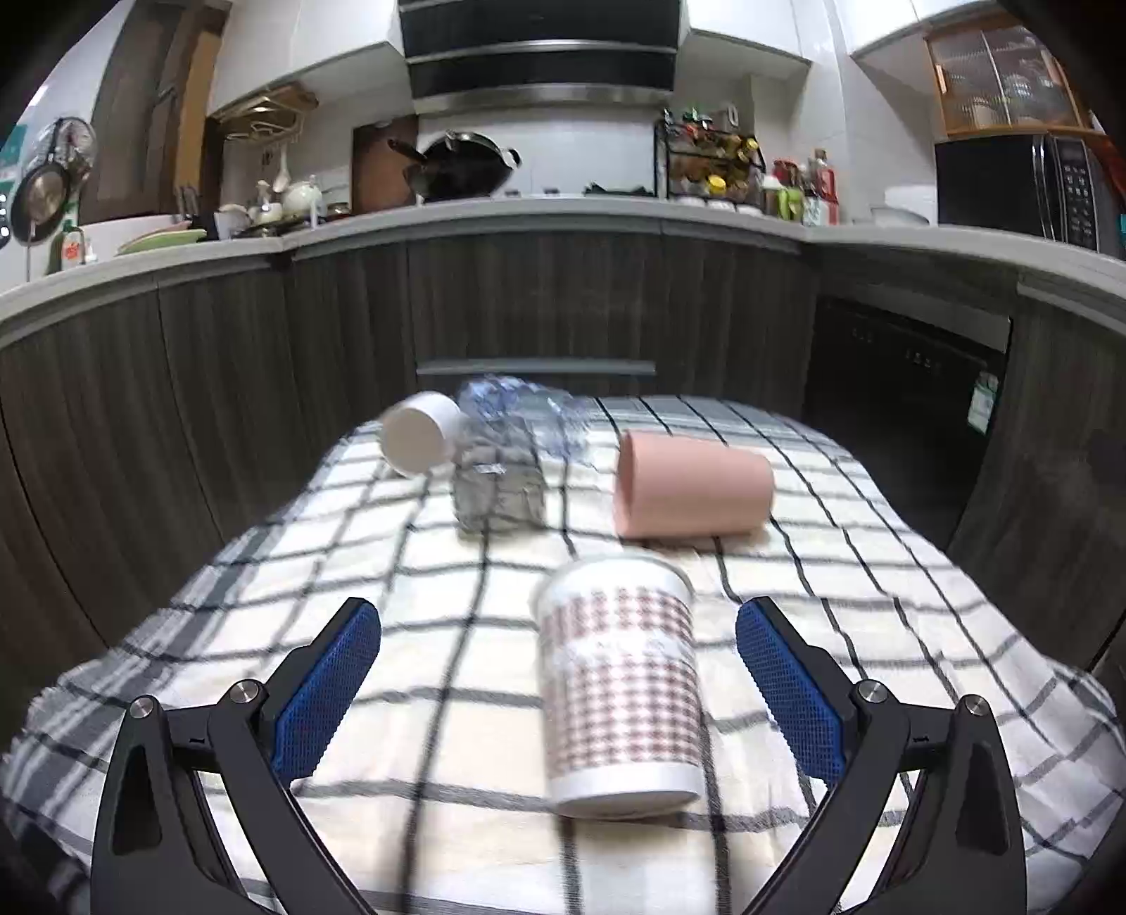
1. What's the 3D distance the pink cup at <678, 487> to the cloth at <424, 795> in cm? Format: JSON
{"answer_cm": 22.1}
2. Need the farther of the cloth and the pink cup at <678, 487> from the camera. Format: JSON
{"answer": "pink cup"}
3. Measured side to side, is the pink cup at <678, 487> larger than 3 cm? Format: JSON
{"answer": true}
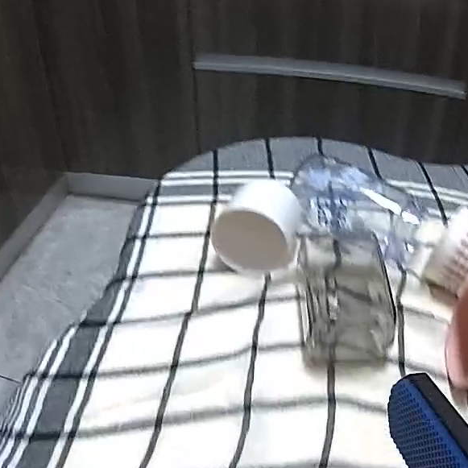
4. Measured side to side, is the white cup at <254, 230> larger than 3 cm? Format: JSON
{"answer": true}
